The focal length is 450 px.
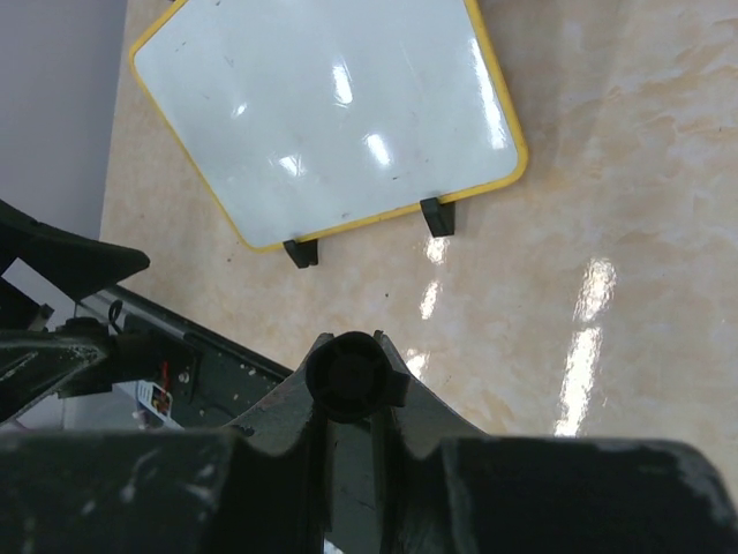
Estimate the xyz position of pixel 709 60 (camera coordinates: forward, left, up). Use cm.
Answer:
(25.5, -19.4, 12.6)

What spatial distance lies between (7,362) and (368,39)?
289 millimetres

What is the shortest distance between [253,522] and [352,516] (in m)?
0.395

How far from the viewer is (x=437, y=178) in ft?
1.053

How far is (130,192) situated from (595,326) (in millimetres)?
673

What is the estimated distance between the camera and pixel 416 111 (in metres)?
0.300

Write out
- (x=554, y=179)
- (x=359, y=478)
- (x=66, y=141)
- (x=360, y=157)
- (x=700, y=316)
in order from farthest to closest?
1. (x=66, y=141)
2. (x=359, y=478)
3. (x=360, y=157)
4. (x=554, y=179)
5. (x=700, y=316)

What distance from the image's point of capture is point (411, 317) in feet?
1.228

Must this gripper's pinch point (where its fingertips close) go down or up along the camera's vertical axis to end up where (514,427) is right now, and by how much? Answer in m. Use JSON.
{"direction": "down", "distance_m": 0.084}

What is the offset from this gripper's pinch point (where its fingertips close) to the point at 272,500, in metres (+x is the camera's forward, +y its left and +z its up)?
(-0.099, 0.007, -0.004)

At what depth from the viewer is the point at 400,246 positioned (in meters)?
0.383

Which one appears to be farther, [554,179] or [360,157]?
[360,157]

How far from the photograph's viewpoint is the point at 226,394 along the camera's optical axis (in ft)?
1.707

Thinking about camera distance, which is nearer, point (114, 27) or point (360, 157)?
point (360, 157)

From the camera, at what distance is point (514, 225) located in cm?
32.3

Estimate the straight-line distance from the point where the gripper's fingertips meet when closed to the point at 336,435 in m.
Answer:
0.296

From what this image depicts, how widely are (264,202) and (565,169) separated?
0.256 meters

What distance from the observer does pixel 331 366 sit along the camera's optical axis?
0.330 ft

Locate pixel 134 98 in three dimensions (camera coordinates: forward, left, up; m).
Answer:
(0.694, 0.364, 0.282)

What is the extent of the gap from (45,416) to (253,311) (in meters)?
0.575

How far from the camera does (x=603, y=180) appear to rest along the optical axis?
0.287 metres

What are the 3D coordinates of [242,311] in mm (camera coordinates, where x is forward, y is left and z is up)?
(513, 143, -34)

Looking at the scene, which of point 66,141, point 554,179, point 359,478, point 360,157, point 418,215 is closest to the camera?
point 554,179

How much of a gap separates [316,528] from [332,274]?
1.149 feet

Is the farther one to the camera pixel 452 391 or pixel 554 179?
pixel 452 391

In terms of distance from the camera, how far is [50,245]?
0.321 m

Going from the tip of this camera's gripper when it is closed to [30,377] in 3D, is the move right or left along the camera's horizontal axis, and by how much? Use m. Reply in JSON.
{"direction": "left", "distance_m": 0.195}
